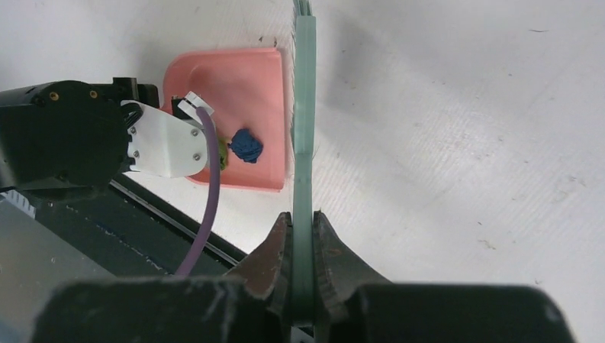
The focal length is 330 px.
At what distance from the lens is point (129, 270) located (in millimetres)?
472

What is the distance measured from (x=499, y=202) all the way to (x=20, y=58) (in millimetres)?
594

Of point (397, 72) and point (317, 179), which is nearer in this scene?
point (397, 72)

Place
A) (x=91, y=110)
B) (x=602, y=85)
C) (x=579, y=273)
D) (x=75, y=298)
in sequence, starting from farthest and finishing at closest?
1. (x=579, y=273)
2. (x=602, y=85)
3. (x=91, y=110)
4. (x=75, y=298)

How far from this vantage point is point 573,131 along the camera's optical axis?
279 mm

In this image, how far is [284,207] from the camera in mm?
377

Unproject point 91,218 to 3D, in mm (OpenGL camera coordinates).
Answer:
(-305, -68, -469)

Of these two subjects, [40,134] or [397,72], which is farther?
[397,72]

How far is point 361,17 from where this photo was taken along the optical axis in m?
0.30

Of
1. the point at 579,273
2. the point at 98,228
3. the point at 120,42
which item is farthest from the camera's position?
the point at 98,228

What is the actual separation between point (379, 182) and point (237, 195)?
0.17m

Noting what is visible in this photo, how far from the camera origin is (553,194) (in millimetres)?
295

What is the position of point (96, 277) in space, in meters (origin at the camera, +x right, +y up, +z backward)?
(-0.318, -0.163, -0.499)

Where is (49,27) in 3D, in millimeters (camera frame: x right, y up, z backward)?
(-311, 177, -404)

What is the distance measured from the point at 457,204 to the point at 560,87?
131 mm

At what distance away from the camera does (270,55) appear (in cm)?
33.6

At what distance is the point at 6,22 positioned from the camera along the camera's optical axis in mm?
421

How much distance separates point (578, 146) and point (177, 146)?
1.116 feet

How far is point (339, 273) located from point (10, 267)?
2.337 ft

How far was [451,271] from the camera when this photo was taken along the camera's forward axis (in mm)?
340

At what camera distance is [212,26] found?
346 millimetres

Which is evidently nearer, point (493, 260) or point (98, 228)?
point (493, 260)

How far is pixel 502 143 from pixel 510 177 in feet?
0.11
